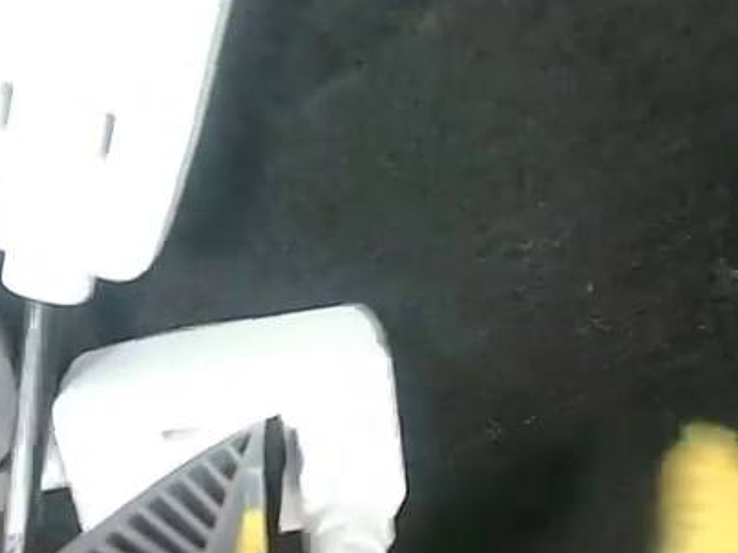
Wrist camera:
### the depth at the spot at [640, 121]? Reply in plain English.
Around 4.4 inches.

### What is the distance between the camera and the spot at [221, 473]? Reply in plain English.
4.2 inches.

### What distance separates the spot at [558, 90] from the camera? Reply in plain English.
Roughly 4.3 inches.

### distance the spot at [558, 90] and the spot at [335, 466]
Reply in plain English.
2.3 inches or so.

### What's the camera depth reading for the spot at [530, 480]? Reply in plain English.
Estimated at 5.3 inches.

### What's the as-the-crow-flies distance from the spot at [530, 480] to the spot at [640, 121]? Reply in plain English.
About 2.3 inches.

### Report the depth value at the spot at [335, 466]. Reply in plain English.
The camera is 4.7 inches from the spot at [335, 466].

